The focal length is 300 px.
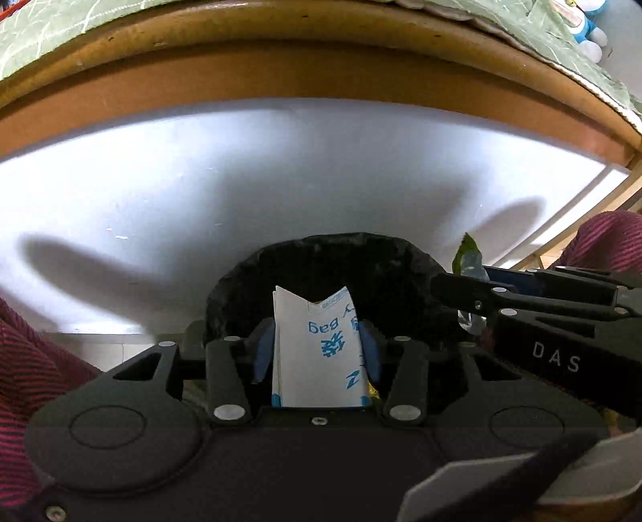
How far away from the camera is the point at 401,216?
33.1cm

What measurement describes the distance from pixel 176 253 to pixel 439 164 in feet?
0.975

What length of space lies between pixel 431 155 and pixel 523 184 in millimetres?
166

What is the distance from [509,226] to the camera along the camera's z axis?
404 mm

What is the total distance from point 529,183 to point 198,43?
14.98 inches

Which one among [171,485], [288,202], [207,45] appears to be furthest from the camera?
[288,202]

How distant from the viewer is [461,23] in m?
0.108

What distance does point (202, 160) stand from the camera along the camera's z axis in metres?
0.211

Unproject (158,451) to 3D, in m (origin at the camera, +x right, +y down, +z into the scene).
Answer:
(-0.031, 0.038, 0.042)

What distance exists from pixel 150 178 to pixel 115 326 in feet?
1.509

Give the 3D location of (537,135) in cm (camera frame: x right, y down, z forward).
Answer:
(22.5, -12.1, 22.9)

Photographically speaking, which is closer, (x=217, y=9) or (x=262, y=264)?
(x=217, y=9)

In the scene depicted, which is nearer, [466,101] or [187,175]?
[466,101]

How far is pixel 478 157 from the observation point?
0.255 m

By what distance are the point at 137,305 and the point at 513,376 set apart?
20.20 inches

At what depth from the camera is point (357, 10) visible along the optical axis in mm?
100

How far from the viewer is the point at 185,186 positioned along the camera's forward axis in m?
0.232

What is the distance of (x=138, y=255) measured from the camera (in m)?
0.306

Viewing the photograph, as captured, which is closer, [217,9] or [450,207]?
[217,9]

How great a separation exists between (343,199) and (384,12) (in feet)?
0.641

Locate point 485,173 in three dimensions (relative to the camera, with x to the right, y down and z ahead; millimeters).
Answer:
(179, -86, 279)

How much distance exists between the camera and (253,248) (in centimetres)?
33.7

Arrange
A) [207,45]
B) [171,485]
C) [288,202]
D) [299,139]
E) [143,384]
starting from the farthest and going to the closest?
1. [288,202]
2. [299,139]
3. [207,45]
4. [143,384]
5. [171,485]
